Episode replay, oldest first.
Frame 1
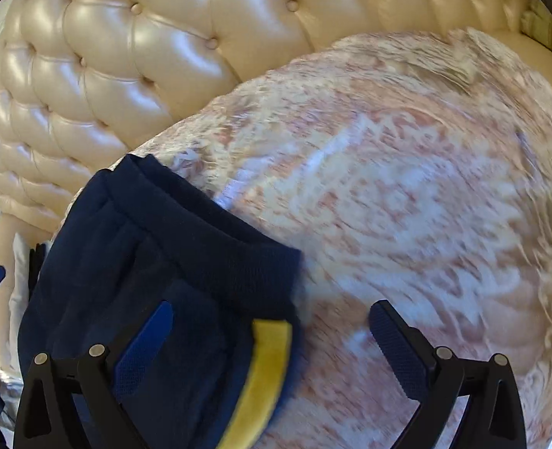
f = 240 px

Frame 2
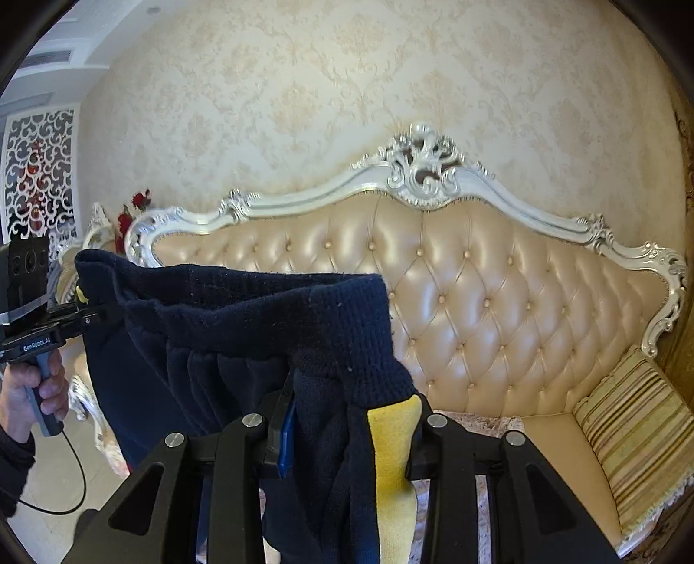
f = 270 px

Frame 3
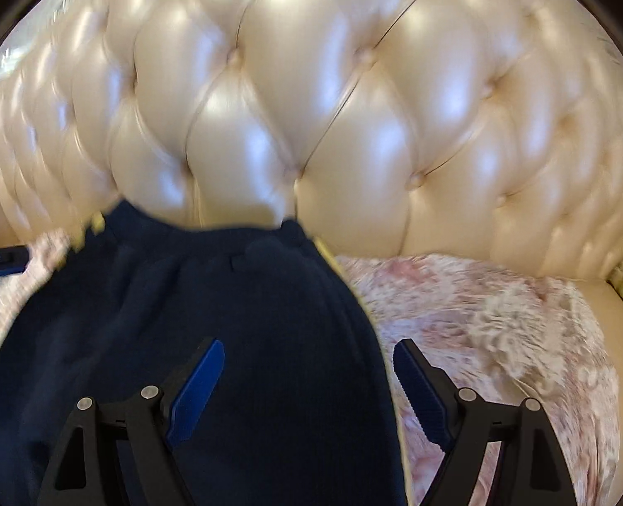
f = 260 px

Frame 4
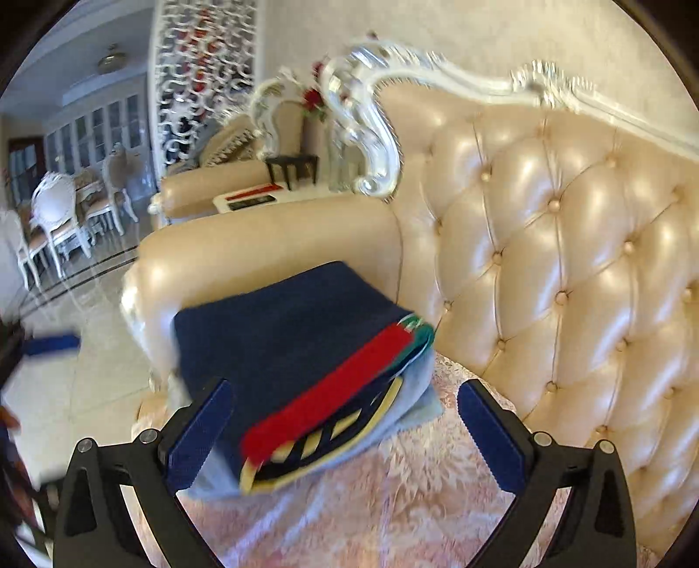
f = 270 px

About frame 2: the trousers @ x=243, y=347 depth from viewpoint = 11.0cm.
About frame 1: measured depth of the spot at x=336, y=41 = 25.4cm.
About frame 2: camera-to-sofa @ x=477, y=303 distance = 64.4cm.
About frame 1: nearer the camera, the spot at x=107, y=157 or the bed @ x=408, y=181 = The bed @ x=408, y=181.
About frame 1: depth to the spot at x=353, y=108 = 15.5cm.
